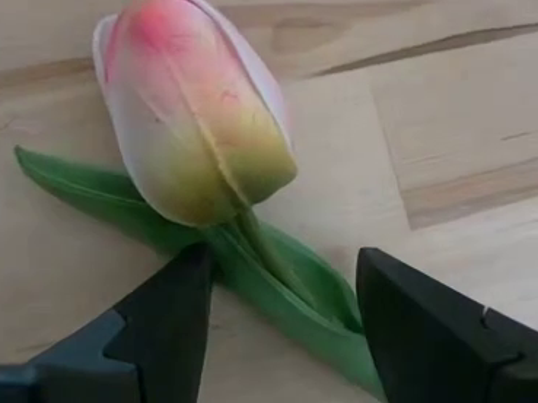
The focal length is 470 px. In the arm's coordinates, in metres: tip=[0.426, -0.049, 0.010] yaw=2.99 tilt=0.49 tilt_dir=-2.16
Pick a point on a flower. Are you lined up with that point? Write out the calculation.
Flower: at (190, 88)
Where the gripper would land: (285, 268)
Error right in the image ≈ -0.025 m
Error up in the image ≈ 0.034 m
Image right, in the arm's axes = (cos(yaw), sin(yaw)) = (cos(2.99), sin(2.99)) = (-0.989, 0.151)
Image up, in the arm's axes = (-sin(yaw), cos(yaw)) = (-0.151, -0.989)
Move = error right * image right + error up * image up = -0.025 * (-0.989, 0.151) + 0.034 * (-0.151, -0.989) = (0.020, -0.037) m
Goal = tip + move = (0.426, -0.049) + (0.020, -0.037) = (0.446, -0.086) m
Distance to move = sqrt(0.020^2 + (-0.037)^2) = 0.042 m
Lined up (within 0.02 m)? 0.042 >= 0.02, so no
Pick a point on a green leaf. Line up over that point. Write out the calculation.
Green leaf: at (99, 190)
Where the gripper would land: (285, 268)
Error right in the image ≈ -0.042 m
Error up in the image ≈ 0.018 m
Image right, in the arm's axes = (cos(yaw), sin(yaw)) = (cos(2.99), sin(2.99)) = (-0.989, 0.151)
Image up, in the arm's axes = (-sin(yaw), cos(yaw)) = (-0.151, -0.989)
Move = error right * image right + error up * image up = -0.042 * (-0.989, 0.151) + 0.018 * (-0.151, -0.989) = (0.039, -0.024) m
Goal = tip + move = (0.426, -0.049) + (0.039, -0.024) = (0.465, -0.073) m
Distance to move = sqrt(0.039^2 + (-0.024)^2) = 0.046 m
Lined up to begin with (within 0.02 m)? 0.046 >= 0.02, so no
